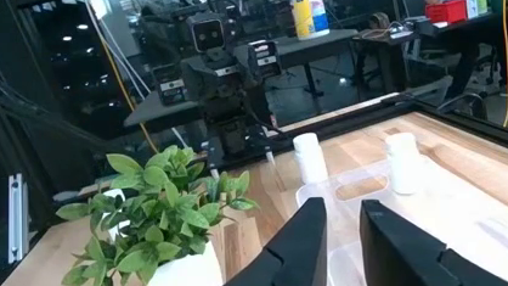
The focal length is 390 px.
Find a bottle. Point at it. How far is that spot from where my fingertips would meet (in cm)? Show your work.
Where the fingertips would meet: at (349, 211), depth ≈ 10.9 cm
Bottle: at (310, 158), depth ≈ 58.9 cm
Ahead = object depth − fingertip depth = 58.9 − 10.9 = 48.0 cm
Right of the fingertips ≈ -1.2 cm
Down from the fingertips ≈ 0.3 cm
Straight-line distance = √(ahead² + right² + down²) = √(48.0² + (-1.2)² + 0.3²) = 48.0 cm
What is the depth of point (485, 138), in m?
0.604
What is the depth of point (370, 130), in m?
0.773
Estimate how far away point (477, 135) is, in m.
0.622
